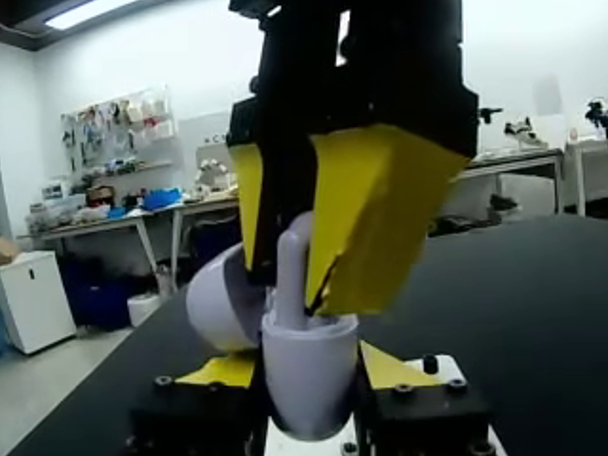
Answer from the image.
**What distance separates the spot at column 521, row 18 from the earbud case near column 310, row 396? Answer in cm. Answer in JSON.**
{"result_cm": 354.7}

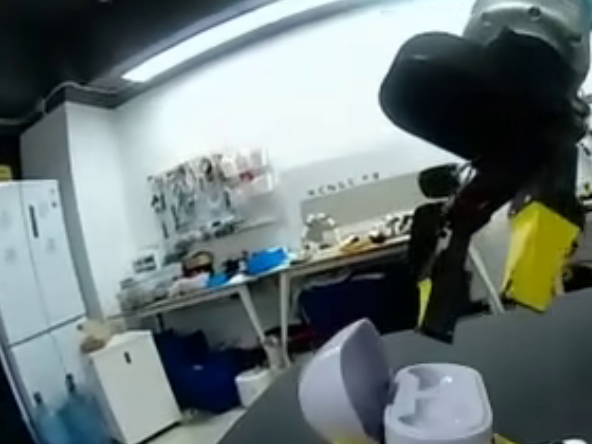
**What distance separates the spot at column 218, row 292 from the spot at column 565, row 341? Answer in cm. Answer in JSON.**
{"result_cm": 258.8}

